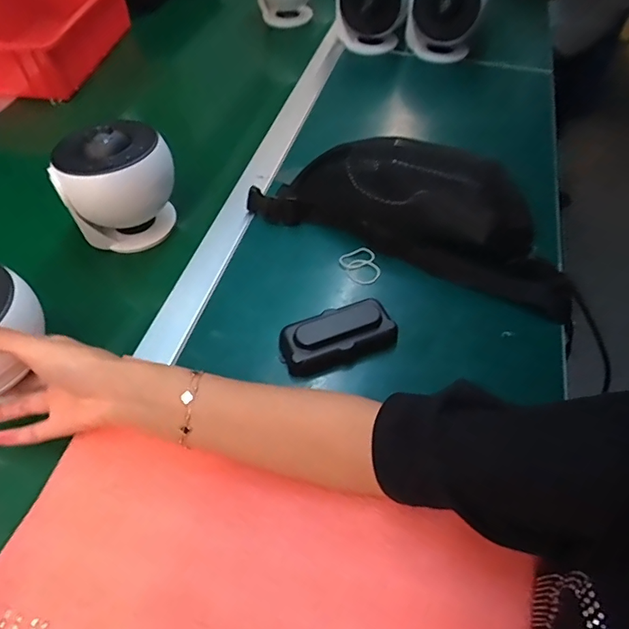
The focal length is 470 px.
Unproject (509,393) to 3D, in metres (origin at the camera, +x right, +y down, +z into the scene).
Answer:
(0.177, 0.071, 0.428)

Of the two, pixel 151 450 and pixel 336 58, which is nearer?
pixel 151 450

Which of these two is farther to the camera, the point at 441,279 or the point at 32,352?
the point at 441,279

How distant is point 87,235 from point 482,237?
0.413 meters

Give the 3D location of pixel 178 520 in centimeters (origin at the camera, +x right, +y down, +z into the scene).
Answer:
(-10.0, 15.1, 34.6)

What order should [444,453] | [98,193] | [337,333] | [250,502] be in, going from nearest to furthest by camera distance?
[444,453] < [250,502] < [337,333] < [98,193]

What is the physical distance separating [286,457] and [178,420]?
0.263 ft

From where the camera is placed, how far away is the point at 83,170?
1.475ft

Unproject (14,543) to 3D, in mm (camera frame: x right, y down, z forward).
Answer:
(-212, 162, 334)

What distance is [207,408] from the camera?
1.089 feet

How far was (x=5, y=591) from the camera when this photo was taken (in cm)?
31.8

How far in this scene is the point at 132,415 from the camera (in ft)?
1.091

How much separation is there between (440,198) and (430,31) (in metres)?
0.485

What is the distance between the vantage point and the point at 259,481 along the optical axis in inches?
14.13

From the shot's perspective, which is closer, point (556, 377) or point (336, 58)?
point (556, 377)

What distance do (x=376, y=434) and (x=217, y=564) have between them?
14.3 centimetres

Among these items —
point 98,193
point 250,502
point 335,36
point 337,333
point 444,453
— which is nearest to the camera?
point 444,453

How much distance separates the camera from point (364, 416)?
32.7 cm

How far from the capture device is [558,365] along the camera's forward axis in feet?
1.431

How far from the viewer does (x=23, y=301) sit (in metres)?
0.385

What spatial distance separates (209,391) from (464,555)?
0.688 ft

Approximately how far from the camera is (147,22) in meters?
1.351

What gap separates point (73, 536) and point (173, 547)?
0.073m
